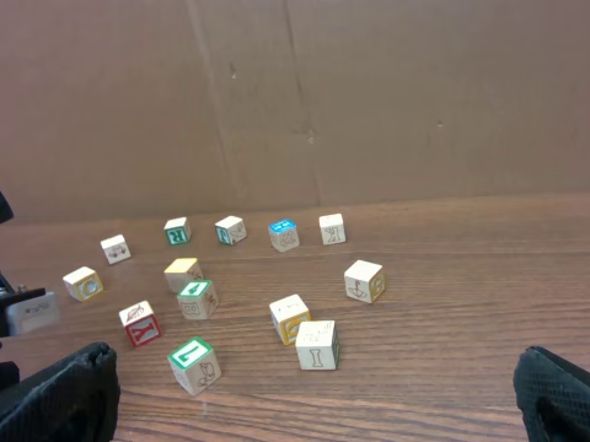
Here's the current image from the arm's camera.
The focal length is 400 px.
Q1. If the green-faced cube near [197, 298] were pushed to the left in the image, would it end up nearer the photo's centre?
A1. No.

Q2. If the rule is 'grab the yellow-sided cube near [81, 281] unless it is closer to the camera than the wooden cube near [194, 357]', should the yellow-sided cube near [81, 281] be grabbed?
A2. Yes.

Q3. If a cover slid in from the right edge of the image, would the yellow-sided cube near [81, 281] be hidden after or before the wooden cube near [194, 357]?
A3. After.

Q4. Scanning the image from left to right, is the yellow-sided cube near [81, 281] passed before the green-faced cube near [197, 298]?
A4. Yes.

Q5. Is the wooden cube near [194, 357] most distant from the right or left edge of the photo?
A5. Right.

Q6. Sorting items by how far they are from the camera, closest first, does the wooden cube near [194, 357] come after the yellow-sided cube near [81, 281]?
A6. No.

